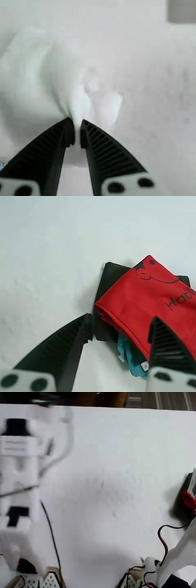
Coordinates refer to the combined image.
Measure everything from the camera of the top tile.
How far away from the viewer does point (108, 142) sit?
99 millimetres

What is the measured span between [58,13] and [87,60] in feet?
0.253

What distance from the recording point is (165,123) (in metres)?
0.265

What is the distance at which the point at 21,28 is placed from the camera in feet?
0.858

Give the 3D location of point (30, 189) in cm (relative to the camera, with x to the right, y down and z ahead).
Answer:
(-2.5, 3.3, 6.5)

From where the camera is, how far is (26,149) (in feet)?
0.293

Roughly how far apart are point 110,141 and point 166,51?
19.9cm

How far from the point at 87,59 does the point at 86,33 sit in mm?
35

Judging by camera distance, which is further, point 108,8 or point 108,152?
point 108,8

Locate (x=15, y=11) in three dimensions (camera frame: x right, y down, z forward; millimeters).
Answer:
(-118, -125, 259)

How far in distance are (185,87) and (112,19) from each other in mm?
136

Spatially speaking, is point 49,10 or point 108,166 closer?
point 108,166

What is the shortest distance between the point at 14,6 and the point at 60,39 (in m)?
0.081

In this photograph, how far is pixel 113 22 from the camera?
0.256 m

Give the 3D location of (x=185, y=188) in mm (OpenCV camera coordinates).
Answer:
(124, 128, 270)

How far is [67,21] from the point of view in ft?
0.845

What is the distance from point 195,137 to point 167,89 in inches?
3.01

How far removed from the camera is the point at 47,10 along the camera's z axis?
257 millimetres

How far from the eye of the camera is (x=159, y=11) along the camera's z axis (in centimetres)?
25.3

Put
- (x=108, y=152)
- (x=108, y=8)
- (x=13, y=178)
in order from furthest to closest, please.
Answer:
(x=108, y=8), (x=108, y=152), (x=13, y=178)

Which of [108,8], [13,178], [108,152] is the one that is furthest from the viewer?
[108,8]

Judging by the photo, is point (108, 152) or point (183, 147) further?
point (183, 147)

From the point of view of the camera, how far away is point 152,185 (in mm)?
71
